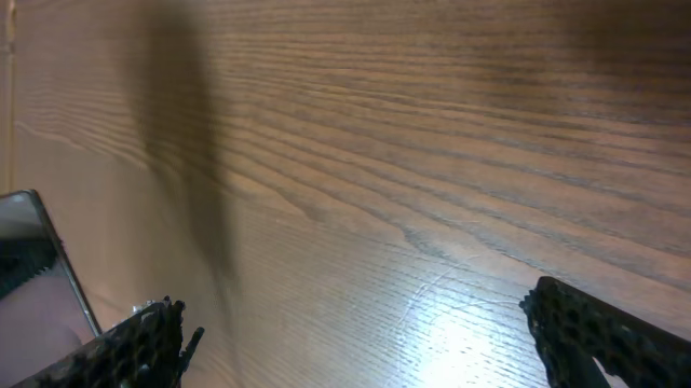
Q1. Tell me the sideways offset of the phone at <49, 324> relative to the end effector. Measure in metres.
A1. Maybe 0.190 m left.

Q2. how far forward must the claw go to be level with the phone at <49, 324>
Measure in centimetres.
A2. Around 9.6 cm to go.

